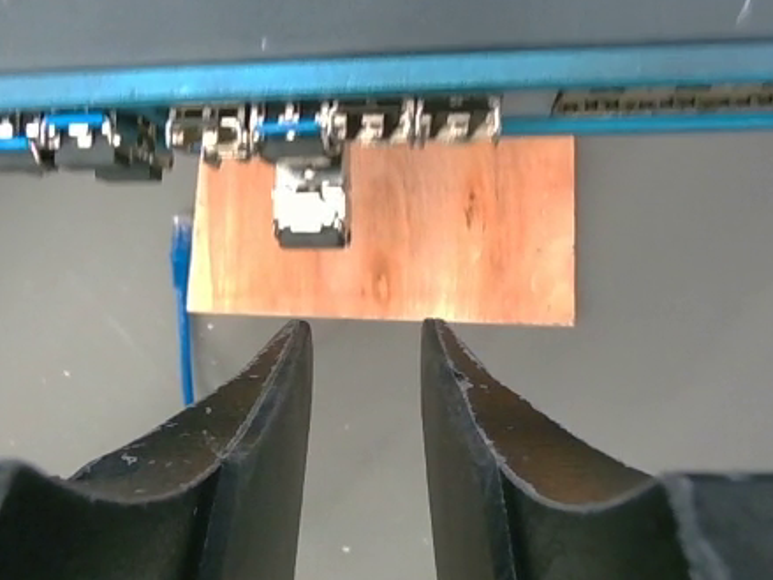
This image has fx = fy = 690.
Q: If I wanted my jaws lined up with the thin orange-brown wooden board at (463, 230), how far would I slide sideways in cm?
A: Should be 5.0 centimetres to the right.
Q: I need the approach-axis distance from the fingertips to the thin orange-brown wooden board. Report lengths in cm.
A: Still 17.9 centimetres.
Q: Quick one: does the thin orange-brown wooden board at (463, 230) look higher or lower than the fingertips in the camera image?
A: The thin orange-brown wooden board at (463, 230) is higher in the camera image.
